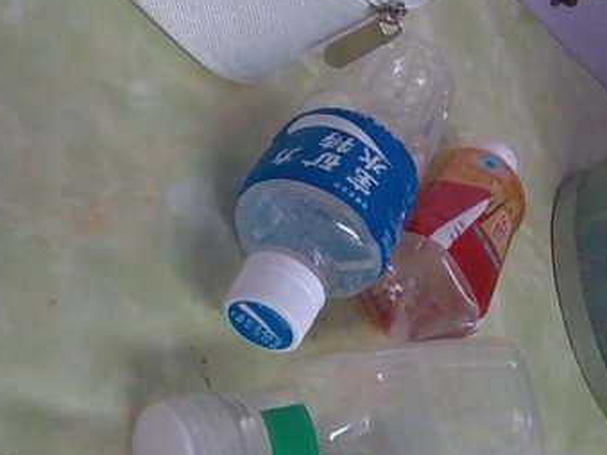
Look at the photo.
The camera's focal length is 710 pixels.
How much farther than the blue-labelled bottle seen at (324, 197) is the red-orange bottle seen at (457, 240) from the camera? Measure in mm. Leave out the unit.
51
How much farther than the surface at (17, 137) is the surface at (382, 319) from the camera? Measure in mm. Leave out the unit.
111
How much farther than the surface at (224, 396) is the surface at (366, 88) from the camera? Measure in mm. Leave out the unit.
63
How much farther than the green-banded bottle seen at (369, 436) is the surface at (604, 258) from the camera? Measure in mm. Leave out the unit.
234
